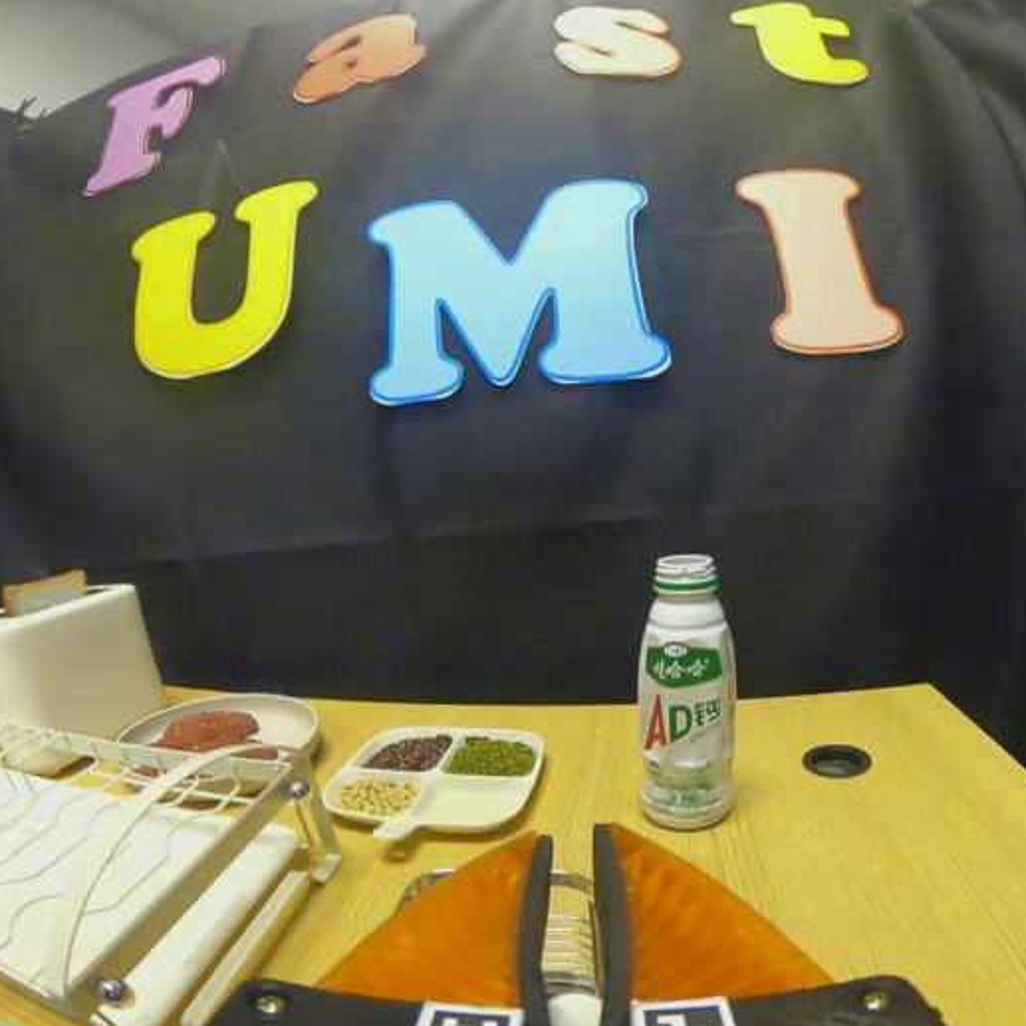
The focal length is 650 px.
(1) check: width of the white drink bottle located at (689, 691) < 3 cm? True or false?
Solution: False.
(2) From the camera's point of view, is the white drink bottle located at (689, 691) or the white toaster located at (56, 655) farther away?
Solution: white toaster
